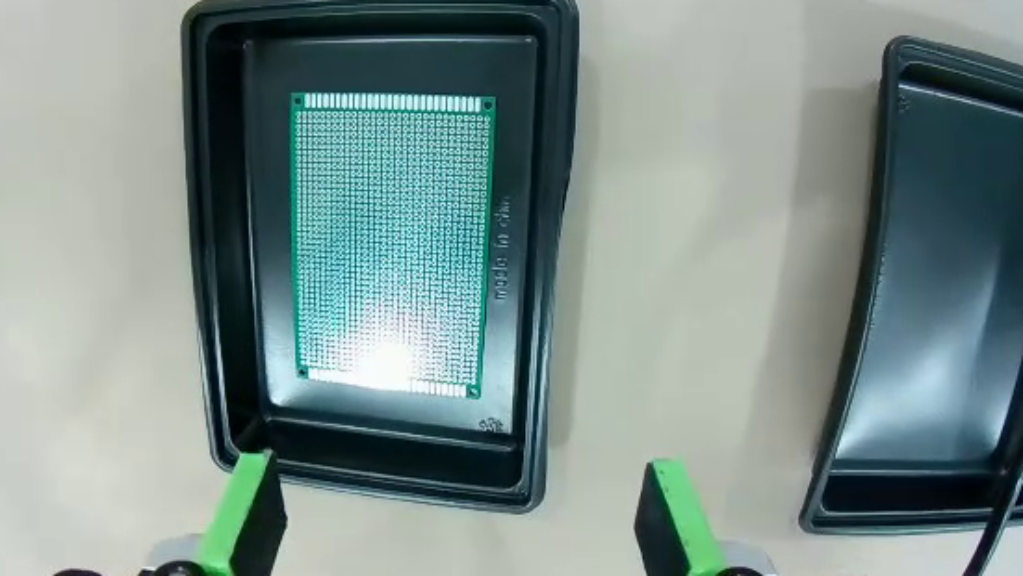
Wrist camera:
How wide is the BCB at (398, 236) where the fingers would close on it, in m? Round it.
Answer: 0.08 meters
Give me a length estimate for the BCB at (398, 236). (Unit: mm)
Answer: 119 millimeters
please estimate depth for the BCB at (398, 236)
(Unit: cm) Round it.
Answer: 26 centimeters
